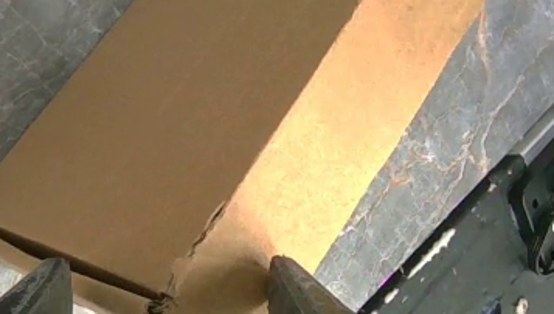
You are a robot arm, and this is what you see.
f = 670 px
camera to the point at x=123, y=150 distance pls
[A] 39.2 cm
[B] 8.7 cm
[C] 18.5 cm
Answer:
C
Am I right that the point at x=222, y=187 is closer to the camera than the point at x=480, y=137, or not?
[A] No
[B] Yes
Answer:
B
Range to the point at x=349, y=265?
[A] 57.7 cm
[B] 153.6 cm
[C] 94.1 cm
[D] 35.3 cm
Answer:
D
